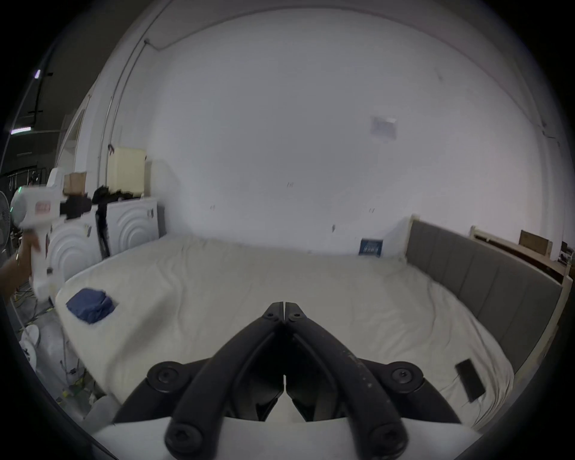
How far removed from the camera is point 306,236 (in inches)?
48.94

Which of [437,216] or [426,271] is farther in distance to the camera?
[437,216]

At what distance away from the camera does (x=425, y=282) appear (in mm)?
660

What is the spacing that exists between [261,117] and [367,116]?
0.81 metres

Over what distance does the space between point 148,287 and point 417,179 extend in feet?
5.82

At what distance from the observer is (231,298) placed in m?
0.59

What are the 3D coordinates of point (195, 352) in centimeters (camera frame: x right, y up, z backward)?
(-24.6, -32.3, -33.0)

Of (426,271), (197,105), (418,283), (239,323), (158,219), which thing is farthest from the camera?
(158,219)

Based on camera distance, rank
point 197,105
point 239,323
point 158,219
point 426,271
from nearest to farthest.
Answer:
point 239,323 < point 426,271 < point 197,105 < point 158,219

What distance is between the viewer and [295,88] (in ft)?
3.33

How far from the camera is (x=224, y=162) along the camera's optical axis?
1230mm

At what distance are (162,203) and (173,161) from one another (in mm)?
433

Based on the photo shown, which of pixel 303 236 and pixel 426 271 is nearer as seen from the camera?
pixel 426 271

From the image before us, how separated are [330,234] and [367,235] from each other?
28.8 cm

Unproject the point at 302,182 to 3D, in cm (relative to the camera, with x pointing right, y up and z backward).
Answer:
(10.1, 33.9, -117.4)

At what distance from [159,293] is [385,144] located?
1592 mm

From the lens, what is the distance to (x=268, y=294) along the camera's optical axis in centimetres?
64.6

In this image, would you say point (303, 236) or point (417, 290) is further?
point (303, 236)

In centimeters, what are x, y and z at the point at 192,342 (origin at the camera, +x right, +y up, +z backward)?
(-26.8, -31.3, -35.9)

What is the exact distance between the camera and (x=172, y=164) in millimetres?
1309

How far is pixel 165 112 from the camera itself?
3.945 feet

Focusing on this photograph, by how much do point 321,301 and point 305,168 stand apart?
0.89m

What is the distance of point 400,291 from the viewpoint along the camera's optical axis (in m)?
0.64
